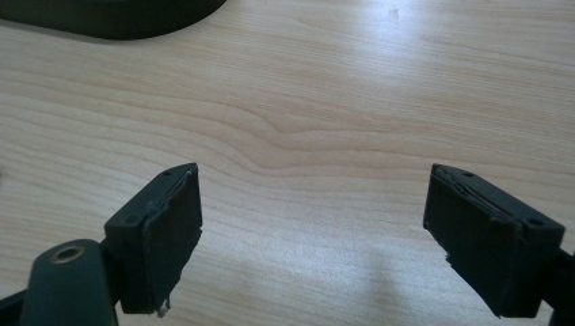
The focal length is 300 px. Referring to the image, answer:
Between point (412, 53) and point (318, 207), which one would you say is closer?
point (318, 207)

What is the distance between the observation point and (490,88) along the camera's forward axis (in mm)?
183

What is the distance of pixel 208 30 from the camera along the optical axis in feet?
0.743

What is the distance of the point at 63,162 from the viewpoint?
0.166 metres

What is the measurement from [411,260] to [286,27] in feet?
0.595

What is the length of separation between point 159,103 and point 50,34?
0.136 metres

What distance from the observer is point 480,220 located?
73mm

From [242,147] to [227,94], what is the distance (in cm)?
4.3

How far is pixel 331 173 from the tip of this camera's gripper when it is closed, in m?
0.045

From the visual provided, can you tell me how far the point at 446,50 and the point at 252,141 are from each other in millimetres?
150

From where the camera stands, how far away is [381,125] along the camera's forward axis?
0.170 meters

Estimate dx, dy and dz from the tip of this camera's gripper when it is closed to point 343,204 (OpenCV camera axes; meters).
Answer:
(0.019, 0.012, 0.033)

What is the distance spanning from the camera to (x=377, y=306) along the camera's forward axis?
121mm

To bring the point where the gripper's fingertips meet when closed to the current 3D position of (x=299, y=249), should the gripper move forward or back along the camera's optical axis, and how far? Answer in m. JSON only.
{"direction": "forward", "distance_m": 0.022}

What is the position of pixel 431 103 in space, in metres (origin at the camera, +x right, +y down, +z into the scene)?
(0.088, -0.036, 0.178)

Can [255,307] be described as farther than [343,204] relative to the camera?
No

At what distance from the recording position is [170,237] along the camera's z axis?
0.076 metres

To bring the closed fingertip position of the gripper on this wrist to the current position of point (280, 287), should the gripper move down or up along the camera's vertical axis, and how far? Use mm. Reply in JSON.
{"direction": "down", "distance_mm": 45}

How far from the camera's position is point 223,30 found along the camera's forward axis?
0.225 metres

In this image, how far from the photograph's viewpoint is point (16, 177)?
0.533 feet

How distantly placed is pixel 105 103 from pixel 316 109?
13.6 cm

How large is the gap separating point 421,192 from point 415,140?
0.105 feet

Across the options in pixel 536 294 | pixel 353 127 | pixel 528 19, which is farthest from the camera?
pixel 528 19

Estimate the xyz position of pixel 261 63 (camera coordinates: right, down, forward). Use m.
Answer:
(-0.017, -0.069, 0.203)

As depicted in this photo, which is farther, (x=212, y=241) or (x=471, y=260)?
(x=212, y=241)

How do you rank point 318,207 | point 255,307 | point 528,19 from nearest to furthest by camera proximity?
1. point 255,307
2. point 318,207
3. point 528,19

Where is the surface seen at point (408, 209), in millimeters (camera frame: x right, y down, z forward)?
(60, 22, 143)
